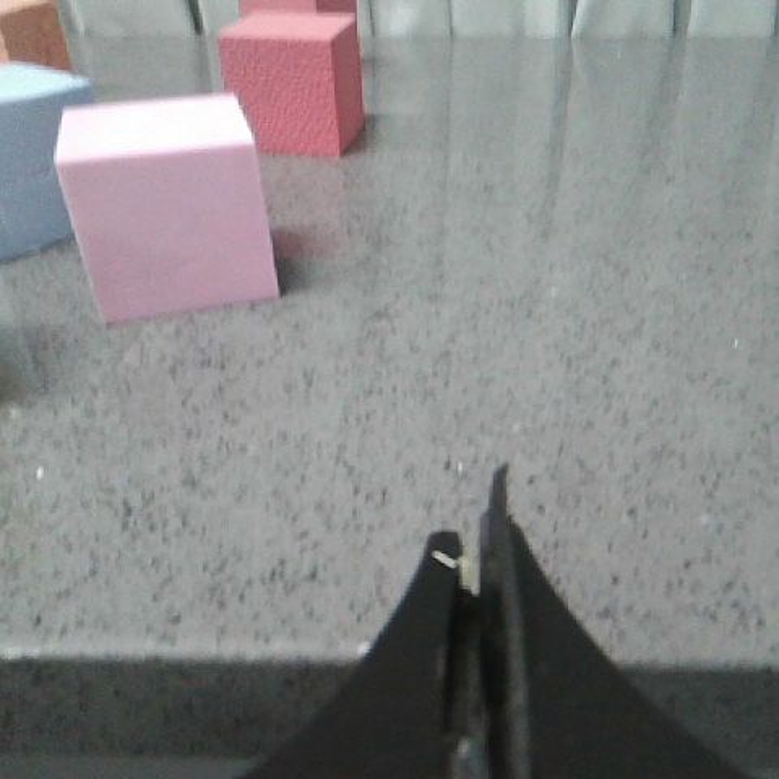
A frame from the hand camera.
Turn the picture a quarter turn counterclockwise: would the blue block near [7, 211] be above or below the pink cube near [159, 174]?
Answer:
below
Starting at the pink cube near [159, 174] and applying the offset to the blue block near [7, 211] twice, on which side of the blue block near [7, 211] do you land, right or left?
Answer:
left
